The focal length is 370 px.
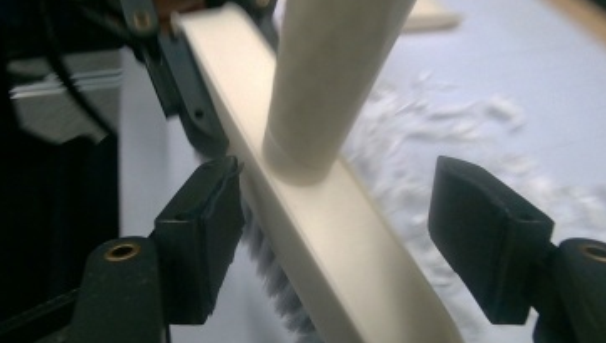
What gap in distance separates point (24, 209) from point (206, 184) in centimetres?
27.4

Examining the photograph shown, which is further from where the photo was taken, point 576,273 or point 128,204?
point 128,204

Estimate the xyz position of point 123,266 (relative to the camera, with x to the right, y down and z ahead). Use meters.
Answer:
(-0.032, 0.017, 0.064)

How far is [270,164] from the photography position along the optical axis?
9.8 centimetres

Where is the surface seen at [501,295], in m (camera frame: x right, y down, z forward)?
(0.041, 0.026, 0.075)

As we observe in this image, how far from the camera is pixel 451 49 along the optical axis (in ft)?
1.211

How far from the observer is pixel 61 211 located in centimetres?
28.9

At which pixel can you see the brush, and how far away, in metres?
(347,248), 0.087 metres

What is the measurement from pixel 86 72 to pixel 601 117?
1.585 metres

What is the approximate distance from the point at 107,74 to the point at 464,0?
137.1 cm

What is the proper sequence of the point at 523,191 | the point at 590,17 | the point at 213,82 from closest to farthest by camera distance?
the point at 213,82 < the point at 523,191 < the point at 590,17

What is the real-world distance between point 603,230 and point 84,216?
0.386 meters

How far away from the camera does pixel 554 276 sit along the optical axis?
67mm

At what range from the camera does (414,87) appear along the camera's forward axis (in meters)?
0.327

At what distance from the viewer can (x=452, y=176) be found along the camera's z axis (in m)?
0.090

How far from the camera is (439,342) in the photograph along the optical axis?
0.258 feet

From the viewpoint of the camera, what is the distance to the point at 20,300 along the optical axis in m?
0.239

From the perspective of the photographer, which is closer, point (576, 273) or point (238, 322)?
point (576, 273)
